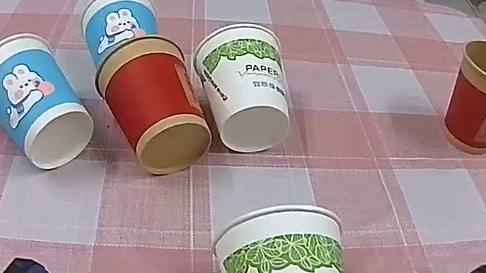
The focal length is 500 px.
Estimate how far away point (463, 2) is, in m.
2.00
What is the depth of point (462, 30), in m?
0.64
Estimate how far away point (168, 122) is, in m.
0.33
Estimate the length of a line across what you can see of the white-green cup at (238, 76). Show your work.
Physical size ≈ 10.7 cm
Edge pixels: (228, 25), (253, 152)
Apparent size = √((253 − 228)² + (152 − 25)²) = 129 px
